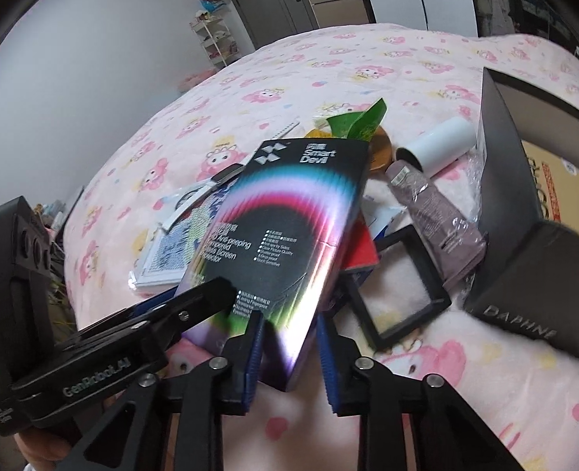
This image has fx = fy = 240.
1. How far is the spot at pixel column 378, row 108 from me, looking through this camera? Report lengths in metres. Number only.
0.210
2. More than 0.2 m between the camera and the spot at pixel column 135, row 162? Write 1 for yes and 0 for no.
1
3. How much is the distance from the spot at pixel column 378, row 108 to the spot at pixel column 276, row 179? Report lengths in metres. Number only.
0.136
4. Say the depth of the spot at pixel column 276, row 179. Report lengths in metres. Number only.
0.180
5. what depth is the spot at pixel column 395, row 134 at
Report lengths in metres. Number only.
0.255
6. Give the depth of the spot at pixel column 110, row 386 relative to the camera. Report lengths in metres. Number only.
0.056
7. What's the camera's distance to the spot at pixel column 221, row 264? Report lengths in metres. Number only.
0.153
